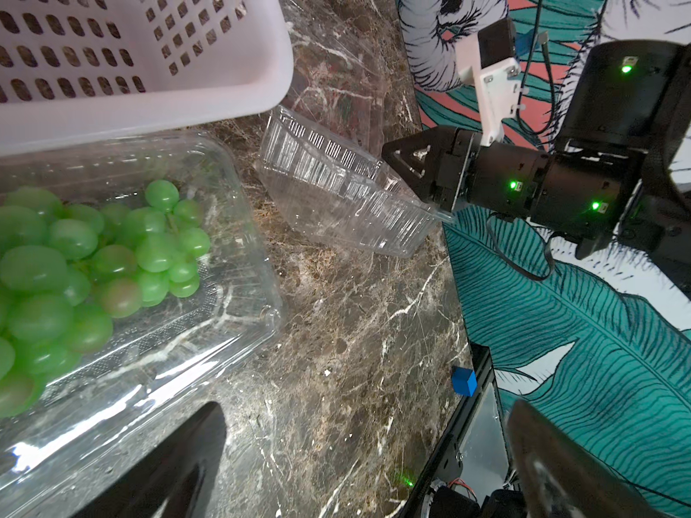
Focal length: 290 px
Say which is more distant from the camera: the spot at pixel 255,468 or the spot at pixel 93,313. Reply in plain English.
Looks like the spot at pixel 255,468.
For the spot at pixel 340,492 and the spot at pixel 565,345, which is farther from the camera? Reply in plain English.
The farther one is the spot at pixel 565,345.
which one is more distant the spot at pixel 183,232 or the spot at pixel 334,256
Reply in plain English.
Farther: the spot at pixel 334,256
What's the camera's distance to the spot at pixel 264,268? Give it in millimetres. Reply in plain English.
I'd estimate 270 mm.
